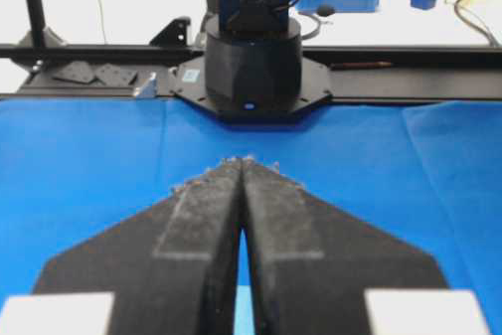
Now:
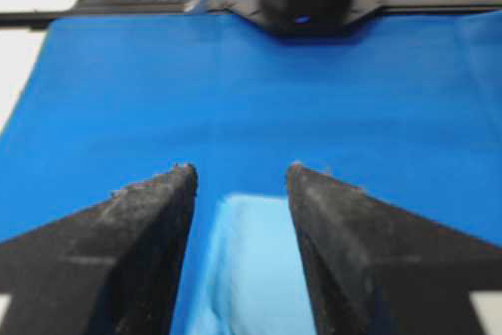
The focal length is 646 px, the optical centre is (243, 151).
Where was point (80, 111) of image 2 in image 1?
[15, 189]
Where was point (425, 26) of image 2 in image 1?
[371, 116]
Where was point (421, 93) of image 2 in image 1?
[369, 177]
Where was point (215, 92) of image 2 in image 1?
[159, 173]
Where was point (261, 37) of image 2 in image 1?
[209, 122]
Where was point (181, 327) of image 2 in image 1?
out of view
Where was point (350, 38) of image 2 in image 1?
[297, 125]
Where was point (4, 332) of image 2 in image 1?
on the gripper
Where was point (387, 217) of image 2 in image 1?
on the gripper
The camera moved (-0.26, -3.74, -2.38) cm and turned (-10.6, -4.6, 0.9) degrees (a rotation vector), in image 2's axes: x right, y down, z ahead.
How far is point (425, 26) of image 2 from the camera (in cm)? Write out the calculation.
In image 1: (371, 116)
Lens distortion: small
Without the rotation = (371, 116) rotated by (10.6, 4.6, -0.9) degrees = (429, -11)
Shift in y = -11 − 26 = -37 px
Pixels from centre = -11 − 151 = -162 px
Depth = (focal length × move down − pixels from centre × move ahead) ÷ shift = (646 × (-3.74) − (-162) × (-2.38)) ÷ (-37) = (-2416.04 − 385.56) ÷ (-37) = -2801.6 ÷ (-37) = 75.7 cm
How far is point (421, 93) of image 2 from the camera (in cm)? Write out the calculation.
In image 1: (369, 177)
Lens distortion: small
Without the rotation = (369, 177) rotated by (10.6, 4.6, -0.9) degrees = (425, 54)
Shift in y = 54 − 93 = -39 px
Pixels from centre = 54 − 151 = -97 px
Depth = (focal length × move down − pixels from centre × move ahead) ÷ shift = (646 × (-3.74) − (-97) × (-2.38)) ÷ (-39) = (-2416.04 − 230.86) ÷ (-39) = -2646.9 ÷ (-39) = 67.9 cm
